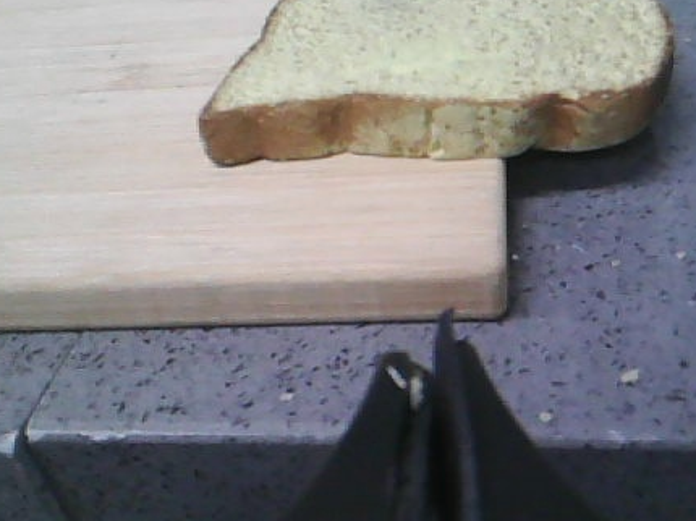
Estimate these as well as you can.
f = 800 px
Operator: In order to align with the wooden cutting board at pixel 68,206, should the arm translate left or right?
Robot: That's left.
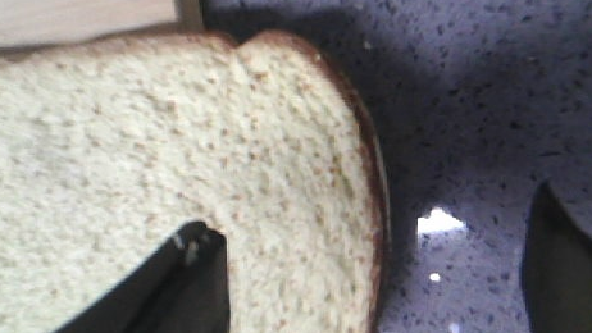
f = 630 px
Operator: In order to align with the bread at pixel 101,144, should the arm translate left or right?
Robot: That's left.
